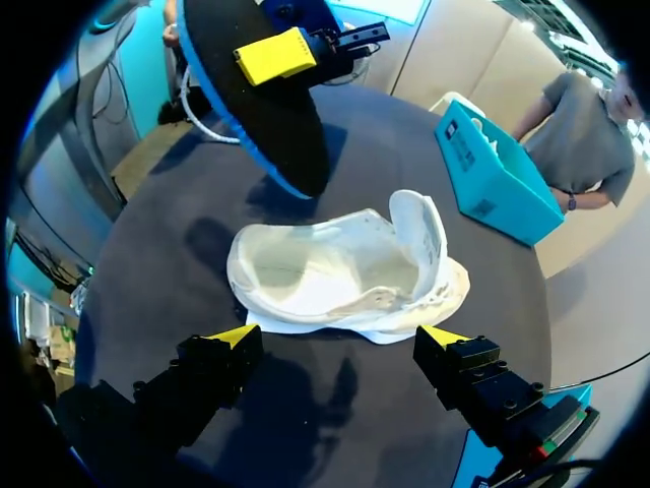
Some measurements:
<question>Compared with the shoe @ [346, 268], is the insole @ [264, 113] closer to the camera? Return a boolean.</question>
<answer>True</answer>
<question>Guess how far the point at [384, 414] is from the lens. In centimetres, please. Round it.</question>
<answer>20 centimetres.</answer>
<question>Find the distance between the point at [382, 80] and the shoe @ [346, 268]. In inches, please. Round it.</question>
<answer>76 inches.</answer>
